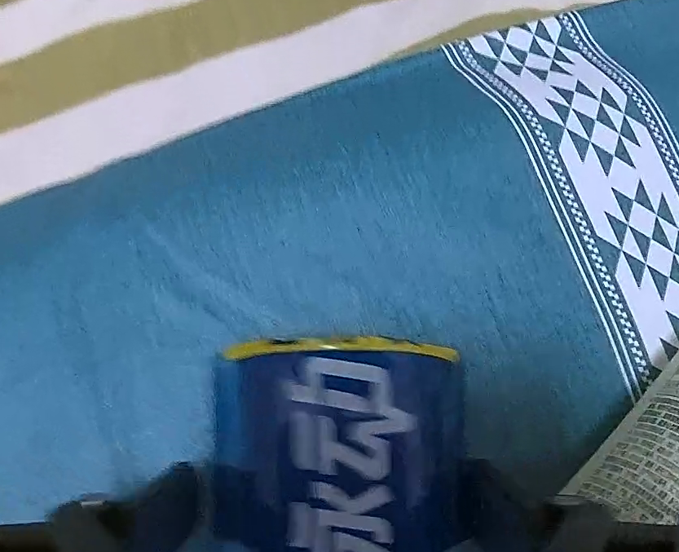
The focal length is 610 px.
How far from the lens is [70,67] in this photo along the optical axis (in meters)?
0.429

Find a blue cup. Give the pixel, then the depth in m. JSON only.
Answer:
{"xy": [336, 487], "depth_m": 0.112}

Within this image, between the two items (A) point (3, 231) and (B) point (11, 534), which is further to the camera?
(A) point (3, 231)

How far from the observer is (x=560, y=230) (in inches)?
8.08

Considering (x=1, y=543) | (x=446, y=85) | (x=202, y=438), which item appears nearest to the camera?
(x=1, y=543)

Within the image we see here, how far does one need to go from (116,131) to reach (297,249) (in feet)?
0.921

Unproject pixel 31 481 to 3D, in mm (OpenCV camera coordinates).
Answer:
(-99, 64, 169)

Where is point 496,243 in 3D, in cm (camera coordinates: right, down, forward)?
(5.3, -1.2, 20.2)

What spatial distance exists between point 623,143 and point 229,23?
33.4cm

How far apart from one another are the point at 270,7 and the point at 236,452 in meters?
0.416

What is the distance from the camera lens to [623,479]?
13.6cm

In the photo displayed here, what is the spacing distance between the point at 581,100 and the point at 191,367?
0.177 metres

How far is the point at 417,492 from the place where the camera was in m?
0.114

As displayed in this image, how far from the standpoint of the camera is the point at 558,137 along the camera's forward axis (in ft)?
0.703

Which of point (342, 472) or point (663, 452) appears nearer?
point (342, 472)

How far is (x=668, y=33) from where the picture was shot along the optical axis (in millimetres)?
241

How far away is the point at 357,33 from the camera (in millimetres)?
442

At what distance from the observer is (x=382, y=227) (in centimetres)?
20.2
